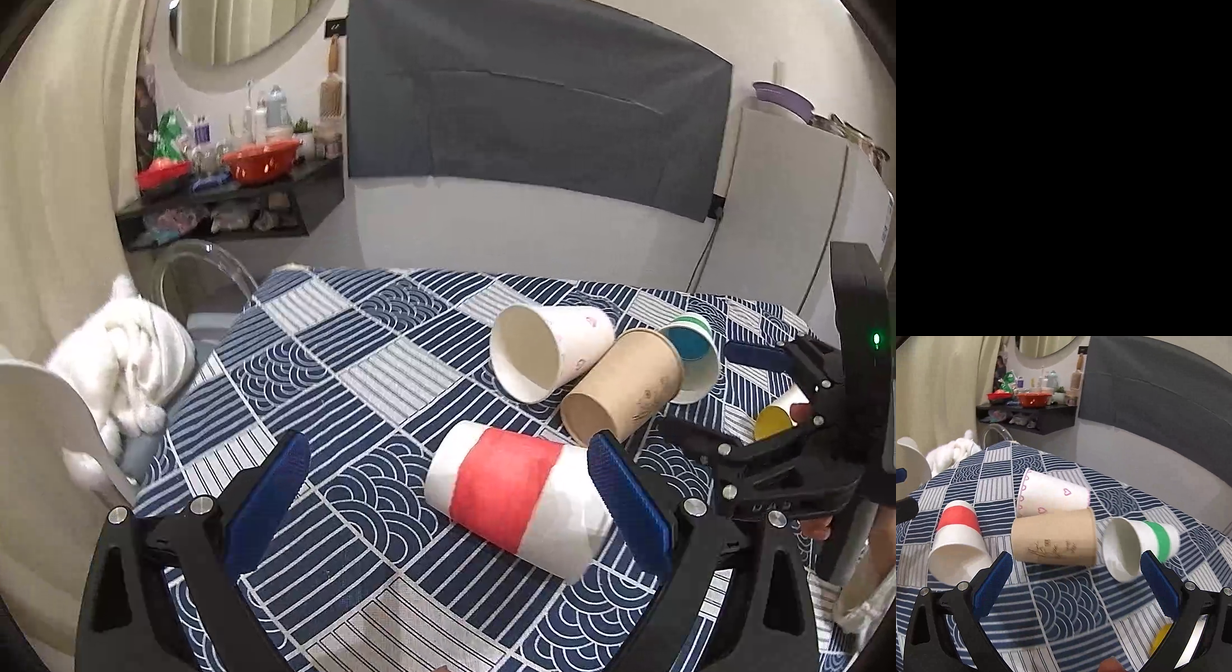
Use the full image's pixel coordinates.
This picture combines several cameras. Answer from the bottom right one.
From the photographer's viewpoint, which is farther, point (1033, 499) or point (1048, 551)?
point (1033, 499)

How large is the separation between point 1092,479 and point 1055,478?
142 mm

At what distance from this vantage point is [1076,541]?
14.8cm

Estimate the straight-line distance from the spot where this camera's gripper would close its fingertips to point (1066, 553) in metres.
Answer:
0.024

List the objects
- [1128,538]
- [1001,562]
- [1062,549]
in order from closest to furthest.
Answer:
[1001,562], [1062,549], [1128,538]

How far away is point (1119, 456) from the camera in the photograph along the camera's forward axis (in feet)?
2.811

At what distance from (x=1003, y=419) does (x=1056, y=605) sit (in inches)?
39.33

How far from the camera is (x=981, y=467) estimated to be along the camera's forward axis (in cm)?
33.3

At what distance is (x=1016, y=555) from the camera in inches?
6.09

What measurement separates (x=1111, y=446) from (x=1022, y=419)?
1.760 ft

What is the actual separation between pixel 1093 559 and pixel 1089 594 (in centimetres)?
4.8

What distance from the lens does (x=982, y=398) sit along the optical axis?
2.784 feet

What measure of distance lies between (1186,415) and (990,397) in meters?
1.135

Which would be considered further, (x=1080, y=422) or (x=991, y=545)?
(x=1080, y=422)

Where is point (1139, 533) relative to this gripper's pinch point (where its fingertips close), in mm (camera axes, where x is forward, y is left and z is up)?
(13, -63, 11)

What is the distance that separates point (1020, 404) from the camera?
0.729m

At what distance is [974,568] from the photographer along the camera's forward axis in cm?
13.8

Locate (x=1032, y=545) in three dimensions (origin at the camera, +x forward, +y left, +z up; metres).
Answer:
(0.152, 0.031, -0.041)

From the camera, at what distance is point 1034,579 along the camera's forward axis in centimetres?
16.7

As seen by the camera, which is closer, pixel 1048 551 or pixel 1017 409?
pixel 1048 551

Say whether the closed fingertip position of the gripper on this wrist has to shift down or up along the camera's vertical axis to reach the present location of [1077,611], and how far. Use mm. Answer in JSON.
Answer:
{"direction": "down", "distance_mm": 76}

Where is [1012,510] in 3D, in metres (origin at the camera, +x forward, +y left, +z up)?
(0.244, 0.082, -0.010)

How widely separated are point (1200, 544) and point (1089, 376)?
0.930m

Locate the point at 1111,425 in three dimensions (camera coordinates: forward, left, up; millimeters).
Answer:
(783, -255, 442)

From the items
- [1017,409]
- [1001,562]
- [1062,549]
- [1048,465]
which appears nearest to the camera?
[1001,562]

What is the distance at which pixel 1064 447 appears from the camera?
3.421ft

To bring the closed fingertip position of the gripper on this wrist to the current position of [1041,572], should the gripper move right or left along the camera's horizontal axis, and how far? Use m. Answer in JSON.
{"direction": "left", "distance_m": 0.037}
